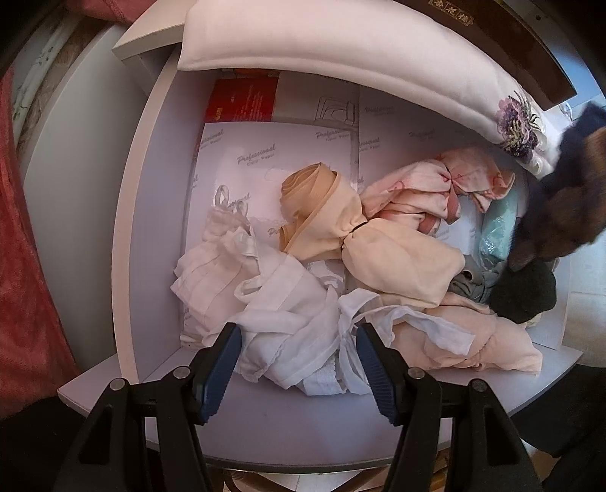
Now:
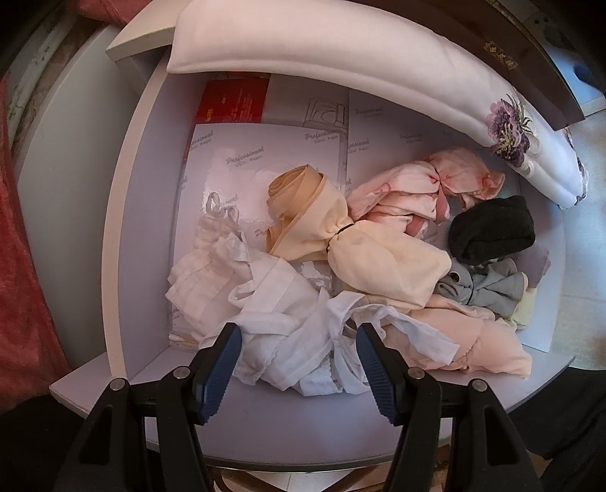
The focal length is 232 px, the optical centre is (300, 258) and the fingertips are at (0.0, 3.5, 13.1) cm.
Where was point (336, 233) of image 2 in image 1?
[351, 231]
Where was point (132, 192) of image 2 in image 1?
[141, 189]
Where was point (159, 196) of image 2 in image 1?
[169, 194]
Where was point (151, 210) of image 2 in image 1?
[161, 208]
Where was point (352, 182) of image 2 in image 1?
[365, 180]
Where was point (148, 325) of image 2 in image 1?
[160, 327]
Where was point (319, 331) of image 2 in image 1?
[325, 330]
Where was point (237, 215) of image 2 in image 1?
[246, 209]
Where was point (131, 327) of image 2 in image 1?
[143, 328]
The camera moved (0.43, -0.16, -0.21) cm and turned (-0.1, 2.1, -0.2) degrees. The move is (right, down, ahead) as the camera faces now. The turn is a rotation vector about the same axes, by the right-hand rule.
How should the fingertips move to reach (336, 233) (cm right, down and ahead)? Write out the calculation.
In image 1: (351, 231)
Lens distortion: small
Without the rotation = (351, 231) rotated by (0.1, -2.1, 0.2) degrees = (342, 231)
Disparity in x = 342 - 336 = 6 px, too small to triangulate
Estimated depth: about 20.1 cm
Right of the camera = (x - centre x) * depth / focal length = (336 - 300) * 20.1 / 232 = 3.1 cm
Down from the camera = (y - centre y) * depth / focal length = (233 - 258) * 20.1 / 232 = -2.2 cm
From the fingertips = (right, down, depth) - fingertips = (3.1, -2.2, 20.1) - (0.0, 3.5, 13.1) = (3.1, -5.7, 7.0) cm
Between the fingers? no
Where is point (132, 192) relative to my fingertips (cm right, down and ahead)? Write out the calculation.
In image 1: (141, 189)
Lens distortion: too large to triangulate
Estimated depth: about 13.9 cm
Right of the camera: about -12.9 cm
Down from the camera: about -5.0 cm
From the fingertips = (right, down, depth) - fingertips = (-12.9, -5.0, 13.9) - (0.0, 3.5, 13.1) = (-12.9, -8.5, 0.8) cm
Between the fingers? no
